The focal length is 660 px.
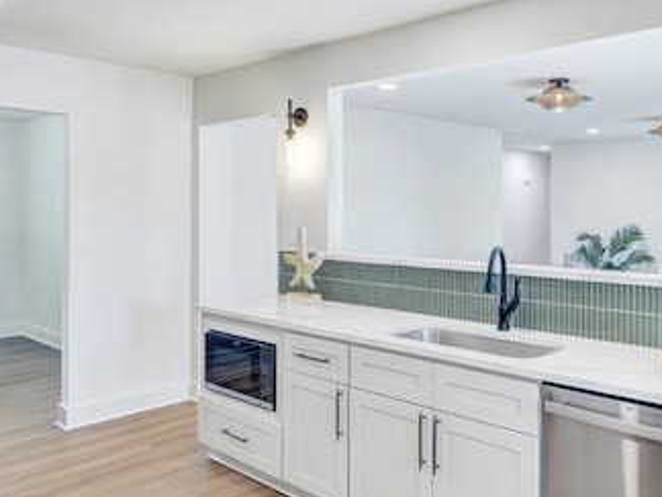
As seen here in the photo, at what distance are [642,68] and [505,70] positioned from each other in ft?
2.95

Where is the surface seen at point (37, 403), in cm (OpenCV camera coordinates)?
(-212, 112, 502)

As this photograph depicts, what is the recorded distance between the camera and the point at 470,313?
10.5ft

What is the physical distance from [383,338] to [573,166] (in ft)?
23.3

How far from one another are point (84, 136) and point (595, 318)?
340cm

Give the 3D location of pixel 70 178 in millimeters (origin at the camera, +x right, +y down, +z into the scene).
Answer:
(-1688, -463, 4380)

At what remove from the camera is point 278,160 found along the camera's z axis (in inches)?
164

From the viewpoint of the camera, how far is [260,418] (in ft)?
11.2

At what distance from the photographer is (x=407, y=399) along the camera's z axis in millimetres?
2683

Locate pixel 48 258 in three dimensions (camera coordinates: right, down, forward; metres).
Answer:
(-2.92, 0.09, 7.04)

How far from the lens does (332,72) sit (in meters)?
3.80

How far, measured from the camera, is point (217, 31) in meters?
3.58

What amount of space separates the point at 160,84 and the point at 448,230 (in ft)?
12.5

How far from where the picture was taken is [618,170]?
8.47 meters

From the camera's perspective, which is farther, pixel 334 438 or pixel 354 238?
pixel 354 238

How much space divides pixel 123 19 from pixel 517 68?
251 cm

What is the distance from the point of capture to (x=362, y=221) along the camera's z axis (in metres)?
6.31

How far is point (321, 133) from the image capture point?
3894 mm

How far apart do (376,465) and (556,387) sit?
3.09ft

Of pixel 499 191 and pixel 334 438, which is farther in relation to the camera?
pixel 499 191

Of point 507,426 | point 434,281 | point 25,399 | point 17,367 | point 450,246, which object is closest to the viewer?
point 507,426

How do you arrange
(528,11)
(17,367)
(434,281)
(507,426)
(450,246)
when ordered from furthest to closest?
(450,246) > (17,367) > (434,281) > (528,11) > (507,426)

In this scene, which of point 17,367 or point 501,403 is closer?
point 501,403
